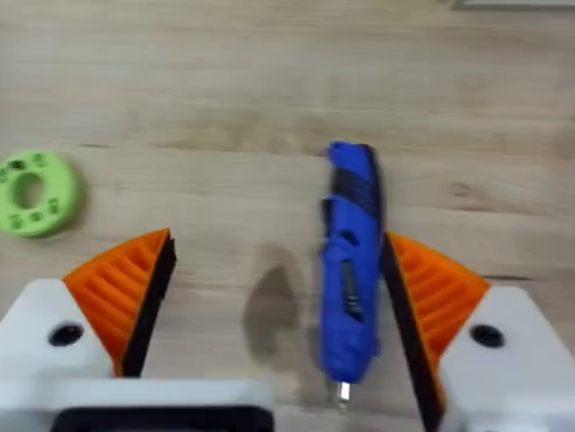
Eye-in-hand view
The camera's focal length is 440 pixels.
Operator: Checking: how far is the point at (506,159) from the blue screwdriver at (350,264)? Answer in a sentence.
Robot: The distance from the point at (506,159) to the blue screwdriver at (350,264) is 18.9 cm.
Operator: Can you tell me which is farther away, the blue screwdriver at (350,264) or the point at (103,88)? Answer in a sentence.
Robot: Out of the blue screwdriver at (350,264) and the point at (103,88), the one further from the camera is the point at (103,88).
Operator: Of the two, the point at (395,347) and the point at (72,412), which one is farther back? Answer in a sentence.
Robot: Depth comparison of the point at (395,347) and the point at (72,412): the farther is the point at (395,347).
Operator: Tell me how far into the scene the point at (506,159) sits, measured from the camera. Answer in a sentence.
Robot: The range from the camera to the point at (506,159) is 42.1 cm.
Operator: Camera distance of the point at (80,36)? Answer in a sentence.
Robot: The camera is separated from the point at (80,36) by 47.2 cm.
Operator: Taking depth into account, what's the distance between the point at (261,189) and the point at (72,412)? Answer in a sentence.
Robot: As the crow flies, the point at (261,189) to the point at (72,412) is 32.9 cm.
Operator: 83 cm — is the point at (261,189) closer than that to the camera?
Robot: yes
Operator: In this photo, does the point at (29,51) lie less than 20 cm from the point the shot was taken from?
Robot: no
